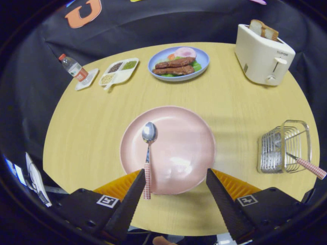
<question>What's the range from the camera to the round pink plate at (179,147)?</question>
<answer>Somewhere near 25.1 centimeters.</answer>
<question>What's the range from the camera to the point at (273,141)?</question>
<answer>Somewhere near 14.5 centimeters.</answer>
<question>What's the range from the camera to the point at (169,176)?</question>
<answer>Somewhere near 22.7 centimeters.</answer>
